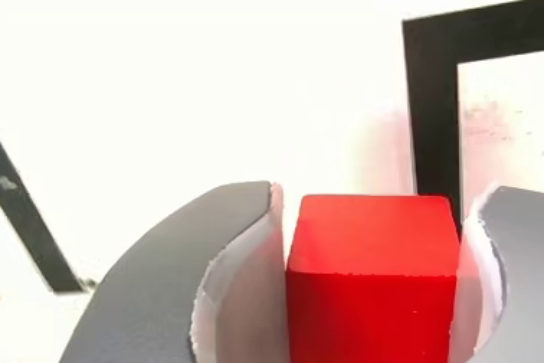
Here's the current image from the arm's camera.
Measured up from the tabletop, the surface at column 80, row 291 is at 0 millimetres.
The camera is 200 millimetres above the tabletop.
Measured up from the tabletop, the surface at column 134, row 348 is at 151 millimetres.
